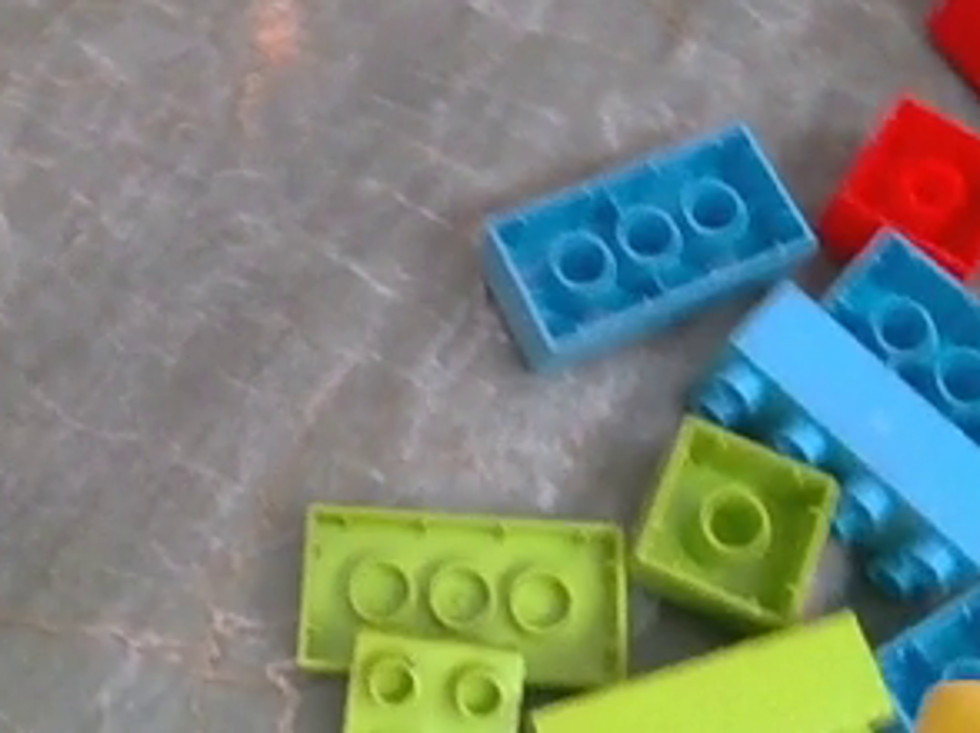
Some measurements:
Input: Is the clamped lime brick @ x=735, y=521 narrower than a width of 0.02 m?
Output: No
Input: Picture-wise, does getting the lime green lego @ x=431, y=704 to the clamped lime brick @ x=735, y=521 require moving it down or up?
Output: Up
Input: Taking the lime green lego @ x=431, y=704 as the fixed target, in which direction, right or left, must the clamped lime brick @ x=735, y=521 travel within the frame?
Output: Left
